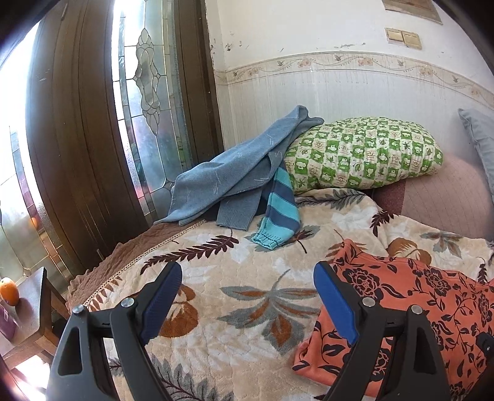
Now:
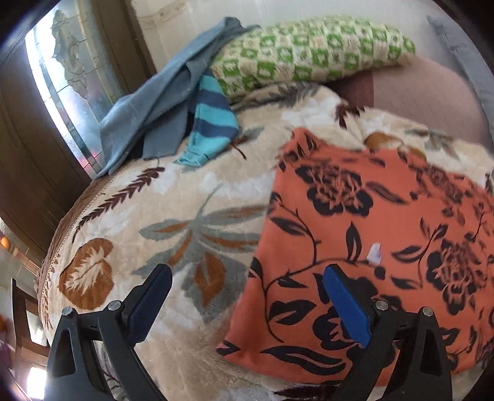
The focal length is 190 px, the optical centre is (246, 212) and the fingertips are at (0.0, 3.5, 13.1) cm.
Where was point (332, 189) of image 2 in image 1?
[362, 286]
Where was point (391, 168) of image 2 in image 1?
[400, 273]
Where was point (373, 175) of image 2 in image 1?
[387, 278]
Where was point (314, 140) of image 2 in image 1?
[355, 249]
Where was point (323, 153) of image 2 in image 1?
[359, 260]
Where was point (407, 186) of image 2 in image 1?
[407, 286]
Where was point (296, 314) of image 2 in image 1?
[335, 351]
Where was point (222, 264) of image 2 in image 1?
[289, 323]
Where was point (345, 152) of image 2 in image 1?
[373, 259]
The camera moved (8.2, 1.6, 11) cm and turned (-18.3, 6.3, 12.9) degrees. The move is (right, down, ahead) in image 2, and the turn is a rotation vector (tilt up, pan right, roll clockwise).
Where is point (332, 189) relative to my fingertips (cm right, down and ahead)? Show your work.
Match in image 1: (362, 286)
Lens distortion: too large to triangulate
Depth by eye ≈ 16.4 cm
Right of the camera ≈ 8.1 cm
Down from the camera ≈ -2.1 cm
Offset = (right, down, depth) - fingertips = (8.1, -2.1, 16.4) - (0.0, 3.5, 13.1) = (8.1, -5.6, 3.3) cm
Between the fingers? no
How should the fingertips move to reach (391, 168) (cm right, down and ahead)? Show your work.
Match in image 1: (400, 273)
Lens distortion: too large to triangulate
Depth by eye ≈ 16.5 cm
Right of the camera ≈ 16.6 cm
Down from the camera ≈ -5.0 cm
Offset = (right, down, depth) - fingertips = (16.6, -5.0, 16.5) - (0.0, 3.5, 13.1) = (16.6, -8.5, 3.4) cm
Between the fingers? no
